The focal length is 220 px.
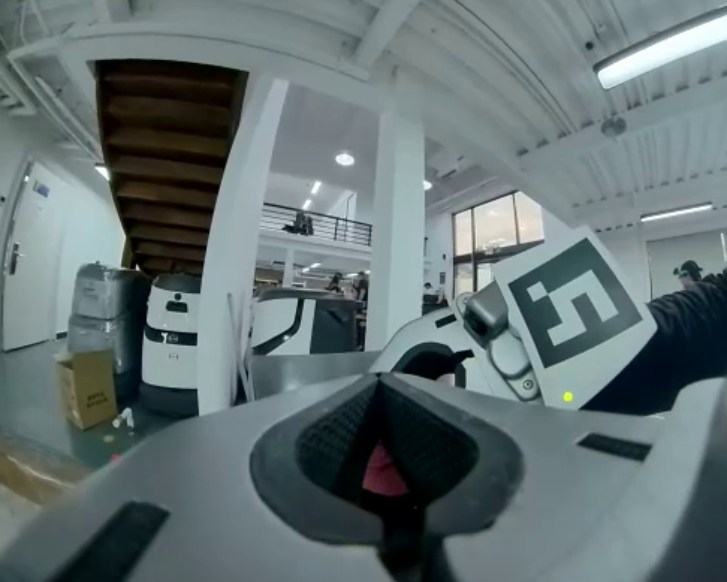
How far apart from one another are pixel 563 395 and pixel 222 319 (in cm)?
128.7

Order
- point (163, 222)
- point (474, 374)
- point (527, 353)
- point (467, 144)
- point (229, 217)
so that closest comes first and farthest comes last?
point (527, 353), point (474, 374), point (229, 217), point (467, 144), point (163, 222)

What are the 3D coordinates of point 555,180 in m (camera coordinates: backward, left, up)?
(-2.154, -2.509, 1.380)

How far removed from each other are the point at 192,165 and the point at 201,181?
0.177 meters

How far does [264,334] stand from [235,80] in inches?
70.90

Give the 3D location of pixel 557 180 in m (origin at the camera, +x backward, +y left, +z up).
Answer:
(-2.138, -2.519, 1.374)

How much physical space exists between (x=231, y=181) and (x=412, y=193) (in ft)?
3.237

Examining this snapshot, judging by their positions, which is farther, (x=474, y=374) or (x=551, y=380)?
(x=474, y=374)

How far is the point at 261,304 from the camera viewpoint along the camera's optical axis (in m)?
1.417

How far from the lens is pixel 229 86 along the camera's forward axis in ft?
3.544

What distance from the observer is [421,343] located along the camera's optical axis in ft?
0.543

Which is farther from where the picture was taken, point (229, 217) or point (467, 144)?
point (467, 144)

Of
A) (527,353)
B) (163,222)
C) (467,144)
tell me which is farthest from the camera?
(163,222)

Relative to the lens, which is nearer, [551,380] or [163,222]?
[551,380]

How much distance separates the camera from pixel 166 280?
1408mm

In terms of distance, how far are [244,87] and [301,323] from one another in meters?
1.775

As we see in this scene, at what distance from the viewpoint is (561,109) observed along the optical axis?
113.0 cm

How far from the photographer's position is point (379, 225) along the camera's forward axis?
49.97 inches

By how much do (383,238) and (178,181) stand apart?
80.40 inches

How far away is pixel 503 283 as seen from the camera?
4.62 inches

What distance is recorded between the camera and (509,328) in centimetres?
11.5

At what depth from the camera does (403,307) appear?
3.777 feet

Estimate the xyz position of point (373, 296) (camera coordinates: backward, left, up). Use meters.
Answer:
(-1.287, -0.055, -0.035)
